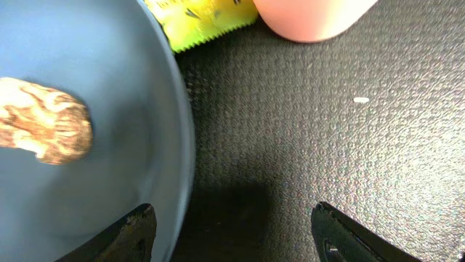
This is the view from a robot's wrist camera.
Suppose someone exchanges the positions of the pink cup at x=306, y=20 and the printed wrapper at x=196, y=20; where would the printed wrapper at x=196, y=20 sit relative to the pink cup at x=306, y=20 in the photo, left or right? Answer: right
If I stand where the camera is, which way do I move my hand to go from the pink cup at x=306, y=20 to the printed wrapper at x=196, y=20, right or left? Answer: left
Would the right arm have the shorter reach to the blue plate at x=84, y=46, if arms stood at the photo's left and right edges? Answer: no
